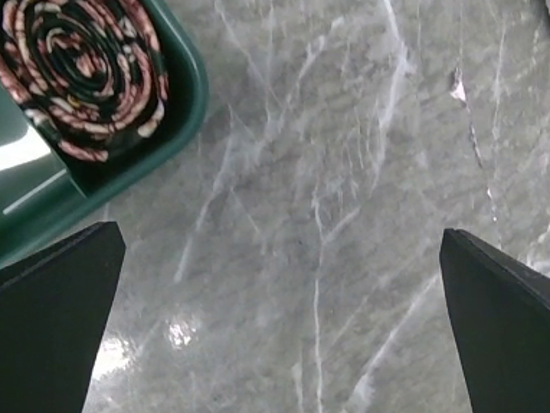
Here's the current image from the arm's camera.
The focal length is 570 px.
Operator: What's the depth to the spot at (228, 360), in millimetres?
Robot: about 317 mm
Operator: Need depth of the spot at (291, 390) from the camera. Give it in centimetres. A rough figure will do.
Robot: about 33 cm
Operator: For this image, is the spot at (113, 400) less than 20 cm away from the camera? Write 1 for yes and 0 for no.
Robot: 0
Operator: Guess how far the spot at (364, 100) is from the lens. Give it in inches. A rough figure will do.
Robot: about 12 in
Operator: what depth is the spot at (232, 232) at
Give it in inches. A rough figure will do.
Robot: about 12 in
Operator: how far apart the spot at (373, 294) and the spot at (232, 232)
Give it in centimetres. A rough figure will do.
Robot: about 9 cm
